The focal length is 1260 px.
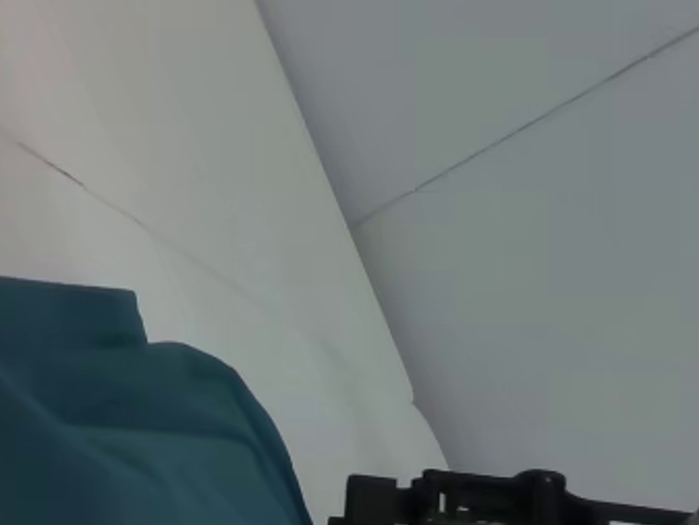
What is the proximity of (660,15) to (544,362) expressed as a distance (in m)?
0.304

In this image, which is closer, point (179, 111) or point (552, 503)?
point (552, 503)

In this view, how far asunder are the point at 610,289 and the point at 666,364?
7.6cm

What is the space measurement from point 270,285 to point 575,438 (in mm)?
313

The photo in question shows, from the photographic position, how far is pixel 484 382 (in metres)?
1.010

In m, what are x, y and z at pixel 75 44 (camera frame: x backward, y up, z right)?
(-0.683, 0.115, -0.145)

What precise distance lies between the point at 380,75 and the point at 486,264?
0.690 feet

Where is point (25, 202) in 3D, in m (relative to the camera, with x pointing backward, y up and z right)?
(-0.526, 0.024, -0.132)

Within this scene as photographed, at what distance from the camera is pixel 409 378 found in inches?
40.69

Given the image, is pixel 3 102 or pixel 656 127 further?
pixel 656 127

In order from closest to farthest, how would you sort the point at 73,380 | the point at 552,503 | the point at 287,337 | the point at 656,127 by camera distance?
the point at 73,380
the point at 552,503
the point at 287,337
the point at 656,127

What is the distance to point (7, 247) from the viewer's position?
0.492 metres

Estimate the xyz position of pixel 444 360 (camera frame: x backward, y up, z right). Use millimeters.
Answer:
(-1028, -80, 78)

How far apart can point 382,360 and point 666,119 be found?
1.001 feet

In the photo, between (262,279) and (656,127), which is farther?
(656,127)

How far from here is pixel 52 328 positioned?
0.472 m

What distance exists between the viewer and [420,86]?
1.115 metres

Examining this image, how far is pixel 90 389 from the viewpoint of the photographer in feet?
1.520

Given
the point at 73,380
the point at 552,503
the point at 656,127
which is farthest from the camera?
the point at 656,127

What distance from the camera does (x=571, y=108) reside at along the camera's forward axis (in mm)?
1050

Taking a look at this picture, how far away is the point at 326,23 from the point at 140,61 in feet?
1.385

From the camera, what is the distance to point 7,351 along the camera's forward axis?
0.430 m

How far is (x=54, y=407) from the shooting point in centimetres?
43.7
